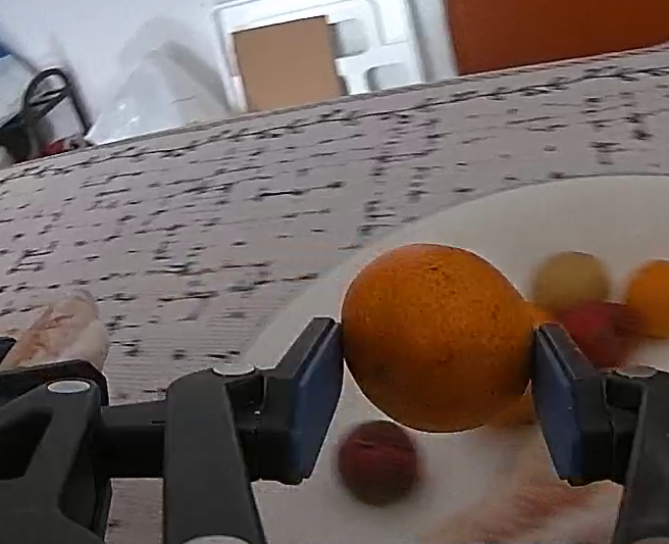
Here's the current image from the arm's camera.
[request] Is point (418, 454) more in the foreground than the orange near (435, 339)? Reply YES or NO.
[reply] NO
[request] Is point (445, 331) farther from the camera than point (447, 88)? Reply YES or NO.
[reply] NO
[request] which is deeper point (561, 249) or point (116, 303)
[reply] point (116, 303)
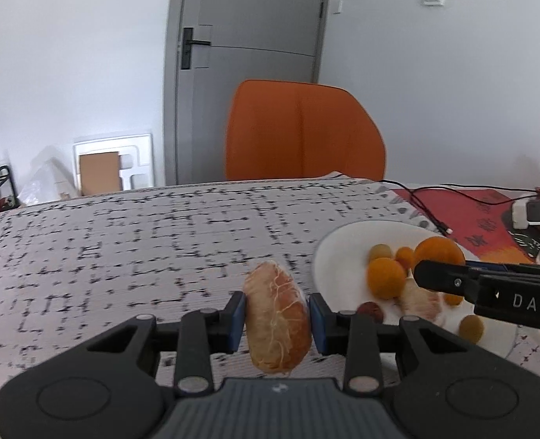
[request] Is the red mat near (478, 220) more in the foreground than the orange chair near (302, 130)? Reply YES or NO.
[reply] YES
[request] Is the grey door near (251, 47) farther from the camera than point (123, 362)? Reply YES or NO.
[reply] YES
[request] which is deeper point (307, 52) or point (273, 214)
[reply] point (307, 52)
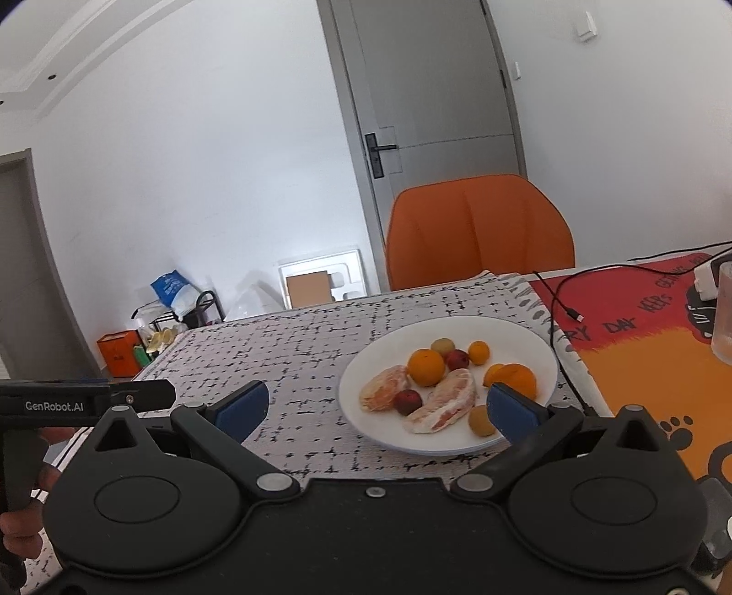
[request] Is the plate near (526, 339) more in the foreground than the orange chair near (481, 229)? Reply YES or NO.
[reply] YES
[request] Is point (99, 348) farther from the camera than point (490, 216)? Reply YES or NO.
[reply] YES
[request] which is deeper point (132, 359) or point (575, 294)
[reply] point (132, 359)
